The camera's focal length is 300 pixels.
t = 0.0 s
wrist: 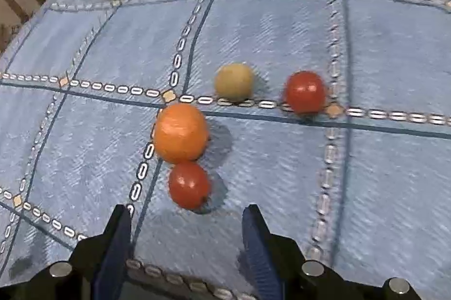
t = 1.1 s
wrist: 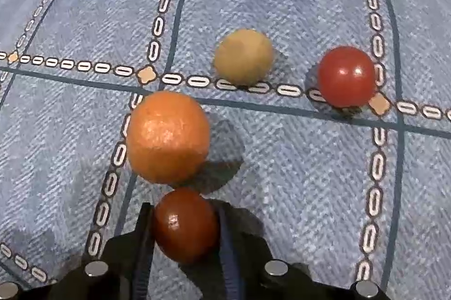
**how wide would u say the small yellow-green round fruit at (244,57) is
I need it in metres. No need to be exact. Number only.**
0.03

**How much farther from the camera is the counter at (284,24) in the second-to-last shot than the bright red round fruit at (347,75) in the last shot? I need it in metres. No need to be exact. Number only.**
0.11

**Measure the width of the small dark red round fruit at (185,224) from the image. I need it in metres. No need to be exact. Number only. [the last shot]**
0.03

